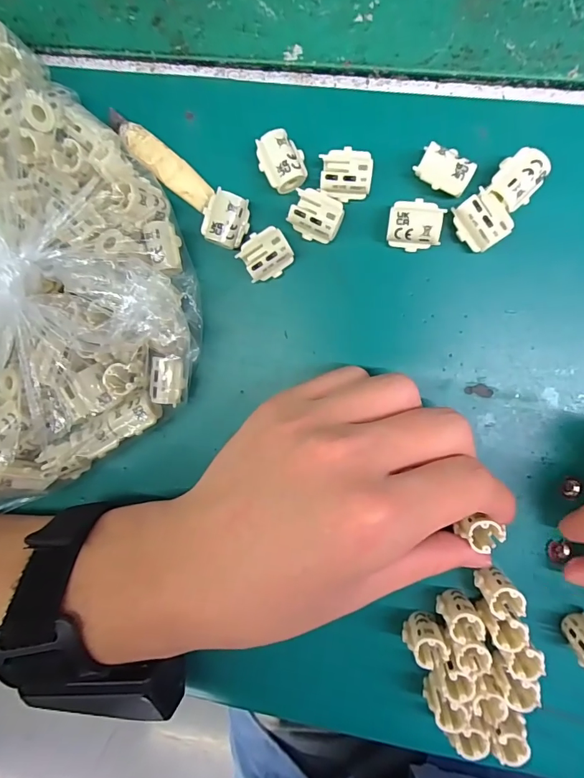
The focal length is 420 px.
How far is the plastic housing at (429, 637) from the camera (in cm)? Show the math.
Edges: (411, 614), (438, 664)
Physical size ≈ 2.6 cm
Size in pixels = √((438 − 411)² + (664 − 614)²) = 57 px
Depth = focal length × physical size / size in pixels = 420 × 2.6 / 57 = 19.2 cm
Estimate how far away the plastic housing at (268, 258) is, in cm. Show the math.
Edges: (245, 269), (287, 241)
Physical size ≈ 2.3 cm
Size in pixels = √((287 − 245)² + (269 − 241)²) = 50 px
Depth = focal length × physical size / size in pixels = 420 × 2.3 / 50 = 19.3 cm
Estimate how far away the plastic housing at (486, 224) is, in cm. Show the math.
Edges: (458, 238), (504, 204)
Physical size ≈ 2.4 cm
Size in pixels = √((504 − 458)² + (238 − 204)²) = 57 px
Depth = focal length × physical size / size in pixels = 420 × 2.4 / 57 = 17.7 cm
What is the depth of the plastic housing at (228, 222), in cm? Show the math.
Edges: (236, 195), (214, 243)
Physical size ≈ 2.4 cm
Size in pixels = √((236 − 214)² + (243 − 195)²) = 53 px
Depth = focal length × physical size / size in pixels = 420 × 2.4 / 53 = 19.0 cm
